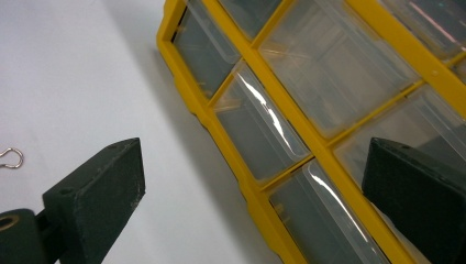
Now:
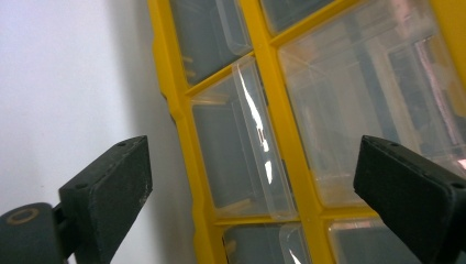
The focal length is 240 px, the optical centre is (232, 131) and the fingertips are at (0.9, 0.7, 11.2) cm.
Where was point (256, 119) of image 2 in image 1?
[259, 98]
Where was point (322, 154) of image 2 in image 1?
[312, 102]
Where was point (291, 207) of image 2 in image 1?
[304, 148]
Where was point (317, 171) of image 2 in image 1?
[311, 115]
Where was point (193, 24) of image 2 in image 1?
[198, 58]
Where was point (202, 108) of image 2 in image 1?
[223, 113]
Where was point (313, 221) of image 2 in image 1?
[322, 151]
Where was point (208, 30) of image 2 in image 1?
[209, 57]
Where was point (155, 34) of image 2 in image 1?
[174, 75]
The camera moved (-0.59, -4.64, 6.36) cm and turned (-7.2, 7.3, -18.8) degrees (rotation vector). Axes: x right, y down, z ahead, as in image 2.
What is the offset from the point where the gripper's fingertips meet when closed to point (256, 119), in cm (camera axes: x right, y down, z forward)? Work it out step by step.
Same point in image 1: (259, 98)
Lens distortion: small
Without the rotation = (259, 98) rotated by (7.2, -7.3, 18.8) degrees = (243, 73)
Parallax in y = 73 - 119 = -46 px
Pixels from centre = 73 - 131 = -58 px
Depth = (focal length * move down - pixels from centre * move ahead) / parallax = (240 * (-4.64) - (-58) * 6.36) / (-46) = (-1113.6 - (-368.88)) / (-46) = -744.72 / (-46) = 16.2 cm
Right of the camera = (x - centre x) * depth / focal length = (256 - 232) * 16.2 / 240 = 1.6 cm
Down from the camera = (y - centre y) * depth / focal length = (119 - 131) * 16.2 / 240 = -0.8 cm
From the fingertips = (right, down, depth) - fingertips = (1.6, -0.8, 16.2) - (0.9, 0.7, 11.2) = (0.7, -1.5, 5.0) cm
Is that point where the fingertips would close? no
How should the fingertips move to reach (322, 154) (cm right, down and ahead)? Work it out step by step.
Same point in image 1: (312, 102)
Lens distortion: small
Without the rotation = (312, 102) rotated by (7.2, -7.3, 18.8) degrees = (290, 95)
Parallax in y = 95 - 154 = -59 px
Pixels from centre = 95 - 131 = -36 px
Depth = (focal length * move down - pixels from centre * move ahead) / parallax = (240 * (-4.64) - (-36) * 6.36) / (-59) = (-1113.6 - (-228.96)) / (-59) = -884.64 / (-59) = 15.0 cm
Right of the camera = (x - centre x) * depth / focal length = (322 - 232) * 15.0 / 240 = 5.6 cm
Down from the camera = (y - centre y) * depth / focal length = (154 - 131) * 15.0 / 240 = 1.4 cm
From the fingertips = (right, down, depth) - fingertips = (5.6, 1.4, 15.0) - (0.9, 0.7, 11.2) = (4.7, 0.7, 3.8) cm
Is that point where the fingertips would close? no
